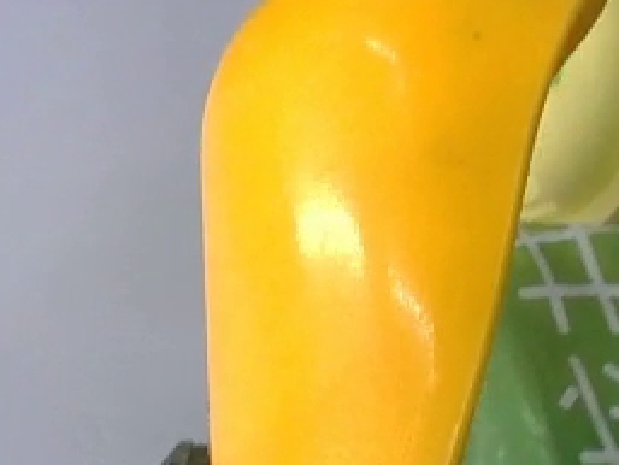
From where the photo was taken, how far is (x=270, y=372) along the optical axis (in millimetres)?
103

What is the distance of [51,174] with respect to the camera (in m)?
0.687

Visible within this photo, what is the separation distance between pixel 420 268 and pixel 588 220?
0.309 meters

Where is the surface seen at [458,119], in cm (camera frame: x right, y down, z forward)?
(1.6, -1.2, 10.4)

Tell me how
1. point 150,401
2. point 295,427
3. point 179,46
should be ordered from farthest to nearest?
point 179,46 → point 150,401 → point 295,427

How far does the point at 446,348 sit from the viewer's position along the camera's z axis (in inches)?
3.81

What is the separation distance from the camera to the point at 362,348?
0.098 m

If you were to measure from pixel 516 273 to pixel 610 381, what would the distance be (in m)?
0.037

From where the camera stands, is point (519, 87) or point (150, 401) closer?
point (519, 87)

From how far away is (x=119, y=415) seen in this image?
24.87 inches

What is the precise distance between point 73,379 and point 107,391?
2.4cm

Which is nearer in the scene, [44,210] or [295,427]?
[295,427]

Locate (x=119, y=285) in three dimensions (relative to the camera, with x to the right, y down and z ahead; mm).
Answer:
(-134, 39, 671)

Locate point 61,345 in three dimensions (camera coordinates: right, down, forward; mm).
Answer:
(-168, 77, 637)

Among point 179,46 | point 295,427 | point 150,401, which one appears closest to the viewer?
point 295,427

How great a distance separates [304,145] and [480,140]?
19 mm

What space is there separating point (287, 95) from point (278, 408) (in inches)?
1.40

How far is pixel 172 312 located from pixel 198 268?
0.041 meters

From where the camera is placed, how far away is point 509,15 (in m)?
0.109

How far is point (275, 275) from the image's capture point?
0.105m

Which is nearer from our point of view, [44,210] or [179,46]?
[44,210]

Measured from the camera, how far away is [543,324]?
0.241 m

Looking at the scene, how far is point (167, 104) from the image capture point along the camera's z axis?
0.748 metres
